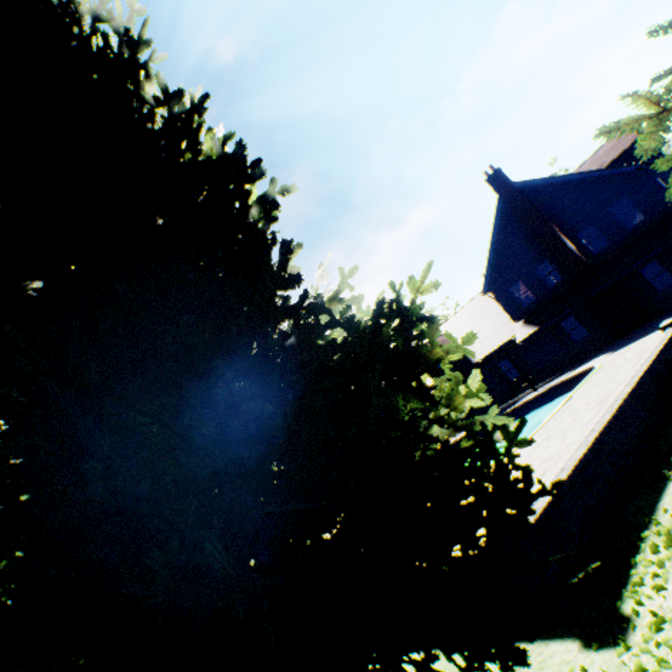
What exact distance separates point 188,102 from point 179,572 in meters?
5.48

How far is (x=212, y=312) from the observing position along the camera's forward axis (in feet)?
13.4

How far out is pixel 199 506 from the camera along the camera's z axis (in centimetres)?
336

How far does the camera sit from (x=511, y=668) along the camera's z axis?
273 cm

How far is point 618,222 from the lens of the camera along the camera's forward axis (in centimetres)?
2617

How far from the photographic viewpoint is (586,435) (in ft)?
27.0

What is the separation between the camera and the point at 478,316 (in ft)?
119

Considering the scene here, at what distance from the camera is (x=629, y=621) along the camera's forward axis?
15.7ft

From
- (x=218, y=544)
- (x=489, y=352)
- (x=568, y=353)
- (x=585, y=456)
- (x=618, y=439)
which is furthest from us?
(x=489, y=352)

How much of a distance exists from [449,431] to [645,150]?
9.48 feet

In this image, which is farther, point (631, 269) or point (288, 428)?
point (631, 269)

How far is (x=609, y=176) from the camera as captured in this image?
25.9 meters

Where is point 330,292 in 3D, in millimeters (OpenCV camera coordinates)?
(-85, -482, 5142)

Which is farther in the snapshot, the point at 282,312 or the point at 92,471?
the point at 282,312

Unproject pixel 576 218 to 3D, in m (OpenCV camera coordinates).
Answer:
(13.55, -6.69, 27.38)

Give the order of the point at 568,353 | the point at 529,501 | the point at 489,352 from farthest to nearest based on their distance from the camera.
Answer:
the point at 489,352
the point at 568,353
the point at 529,501

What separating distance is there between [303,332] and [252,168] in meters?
1.67

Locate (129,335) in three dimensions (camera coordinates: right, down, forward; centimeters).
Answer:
(-169, 0, 359)

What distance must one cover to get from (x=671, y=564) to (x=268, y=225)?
5681mm

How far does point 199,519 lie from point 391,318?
85.9 inches

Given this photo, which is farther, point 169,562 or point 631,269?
point 631,269

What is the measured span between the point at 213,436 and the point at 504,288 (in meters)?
30.5

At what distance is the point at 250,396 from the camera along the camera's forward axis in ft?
8.94
